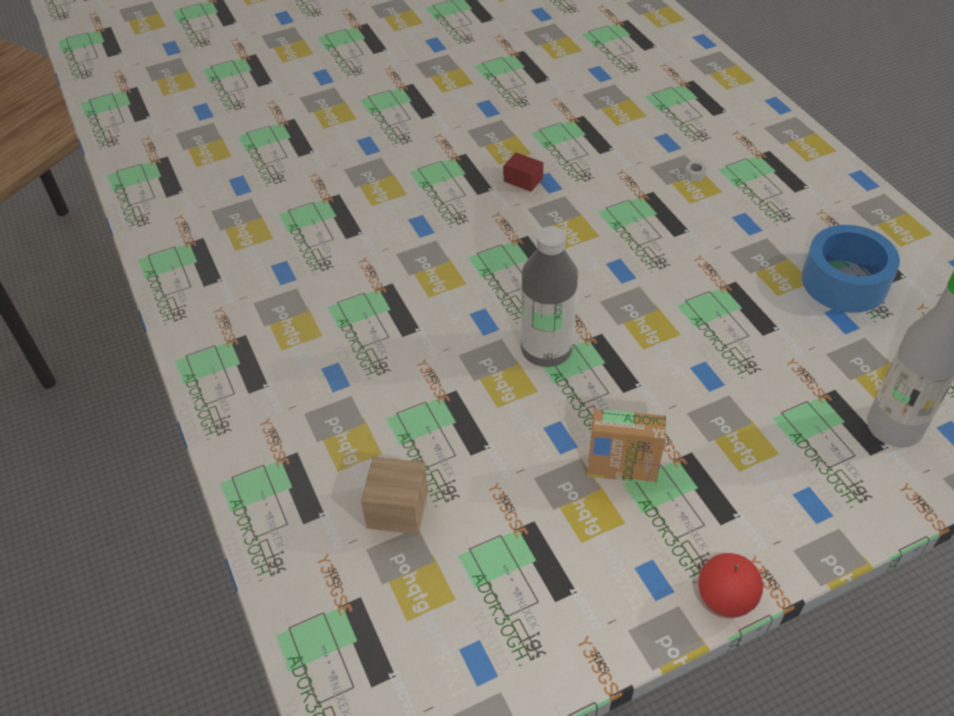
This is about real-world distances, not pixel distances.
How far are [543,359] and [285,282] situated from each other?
1.150 ft

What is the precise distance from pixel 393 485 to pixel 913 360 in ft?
1.73

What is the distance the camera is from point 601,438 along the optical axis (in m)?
0.99

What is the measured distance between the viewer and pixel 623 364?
1.15 metres

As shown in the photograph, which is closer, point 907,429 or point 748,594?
point 748,594

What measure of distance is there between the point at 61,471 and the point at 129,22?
835 mm

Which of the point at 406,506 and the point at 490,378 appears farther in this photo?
the point at 490,378

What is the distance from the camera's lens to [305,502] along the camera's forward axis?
1037 millimetres

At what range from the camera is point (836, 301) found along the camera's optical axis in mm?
1183

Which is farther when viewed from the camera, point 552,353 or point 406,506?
point 552,353

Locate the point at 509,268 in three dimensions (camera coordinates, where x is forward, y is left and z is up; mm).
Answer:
(1253, -41, 114)

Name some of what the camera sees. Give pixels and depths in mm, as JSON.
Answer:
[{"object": "bottle", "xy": [548, 301], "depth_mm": 1062}, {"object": "nut", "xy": [695, 171], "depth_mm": 1364}]

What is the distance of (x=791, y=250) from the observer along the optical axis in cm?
126.1

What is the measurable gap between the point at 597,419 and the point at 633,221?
15.82 inches

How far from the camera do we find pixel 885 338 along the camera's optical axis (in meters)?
1.16

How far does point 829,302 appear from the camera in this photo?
1.19 meters

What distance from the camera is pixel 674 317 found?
119.2cm

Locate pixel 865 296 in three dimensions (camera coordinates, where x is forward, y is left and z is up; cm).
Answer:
(116.8, -45.8, 7.2)
